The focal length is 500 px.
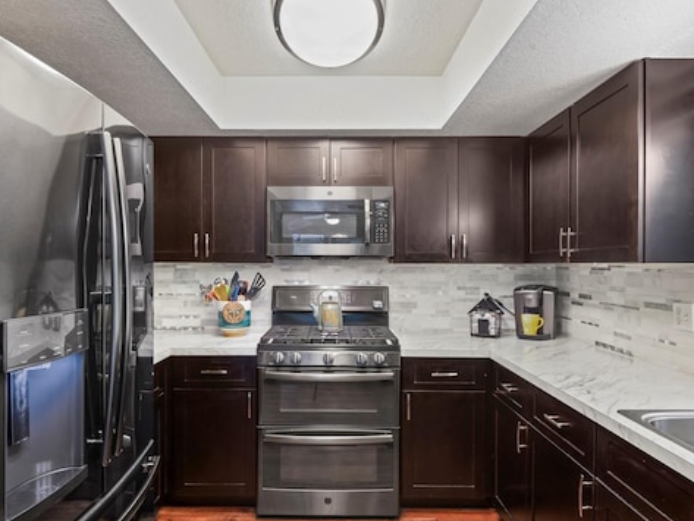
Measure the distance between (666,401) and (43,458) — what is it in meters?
1.83

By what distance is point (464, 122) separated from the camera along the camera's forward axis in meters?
2.79

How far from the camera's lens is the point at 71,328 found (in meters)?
1.09

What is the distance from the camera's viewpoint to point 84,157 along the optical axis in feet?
3.75

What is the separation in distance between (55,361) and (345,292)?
2.33m

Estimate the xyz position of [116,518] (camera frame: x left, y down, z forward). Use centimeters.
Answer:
(62, 70, 132)

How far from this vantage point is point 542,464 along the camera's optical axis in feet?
6.76

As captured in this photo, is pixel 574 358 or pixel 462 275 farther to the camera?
pixel 462 275

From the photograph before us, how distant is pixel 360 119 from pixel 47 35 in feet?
5.51

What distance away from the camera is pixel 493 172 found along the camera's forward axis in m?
3.13

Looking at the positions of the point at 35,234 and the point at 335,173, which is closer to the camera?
the point at 35,234

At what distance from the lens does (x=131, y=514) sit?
1.42 meters

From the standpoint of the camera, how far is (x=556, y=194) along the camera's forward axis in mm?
2649

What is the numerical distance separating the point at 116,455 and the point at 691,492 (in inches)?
56.0

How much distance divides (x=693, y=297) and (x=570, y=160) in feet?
2.70

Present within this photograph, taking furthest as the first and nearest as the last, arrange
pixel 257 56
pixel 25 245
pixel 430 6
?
pixel 257 56 → pixel 430 6 → pixel 25 245

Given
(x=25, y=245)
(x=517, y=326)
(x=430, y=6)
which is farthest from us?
(x=517, y=326)

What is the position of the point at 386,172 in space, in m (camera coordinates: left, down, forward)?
(-0.24, -0.55, 3.09)

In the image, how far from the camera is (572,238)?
8.01 feet

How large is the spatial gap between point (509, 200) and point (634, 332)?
1.08 meters

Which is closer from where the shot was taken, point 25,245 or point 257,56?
point 25,245

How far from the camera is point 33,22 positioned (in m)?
1.60

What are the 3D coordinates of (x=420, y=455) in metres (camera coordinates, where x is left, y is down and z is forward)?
(-0.40, 1.07, 2.73)
